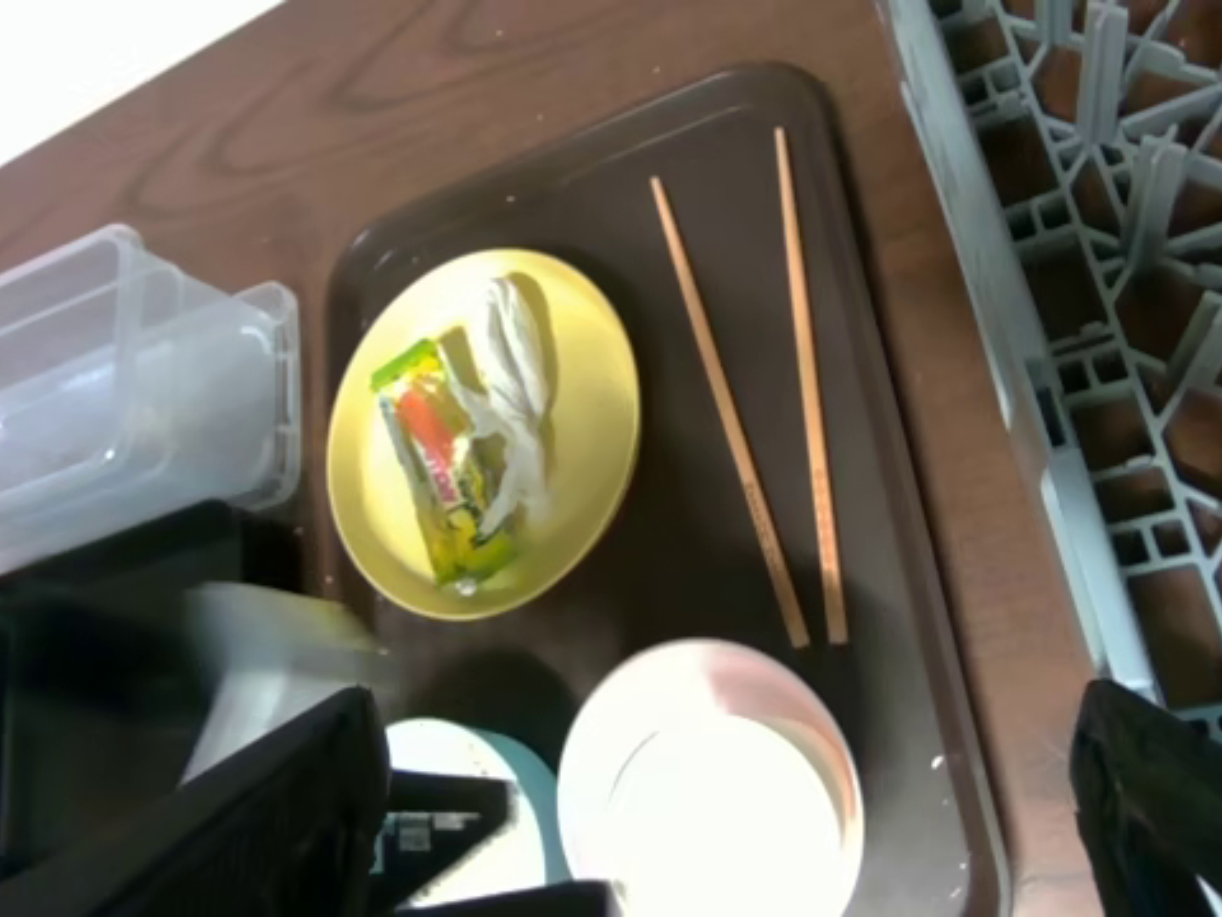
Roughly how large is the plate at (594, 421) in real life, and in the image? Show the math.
Physical size ~ 18.2 cm
Opposite edges: (483, 253), (483, 615)
Size in pixels = 615 - 253 = 362 px
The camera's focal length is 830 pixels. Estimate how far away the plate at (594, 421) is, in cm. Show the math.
Depth = focal length * physical size / size in pixels = 830 * 18.2 / 362 = 41.7 cm
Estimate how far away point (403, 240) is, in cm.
47.0
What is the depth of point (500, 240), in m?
0.447
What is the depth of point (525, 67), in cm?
46.8
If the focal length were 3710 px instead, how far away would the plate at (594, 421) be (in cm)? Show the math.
Depth = focal length * physical size / size in pixels = 3710 * 18.2 / 362 = 186.5 cm
